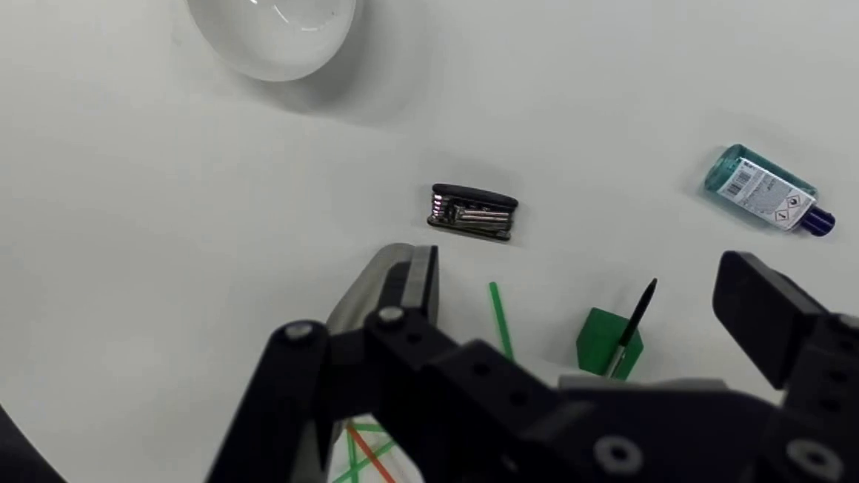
Could you tell me the width of the small bottle in centimeters? Digits only.
4.6
What does the small bottle measure lengthwise in centimeters? Digits only.
11.9
Compare the depth of the small bottle and the green straw at (495, 292); which is closer to the camera?
small bottle
How far back from the lens is the green block in centimeters? Digits only.
51.1
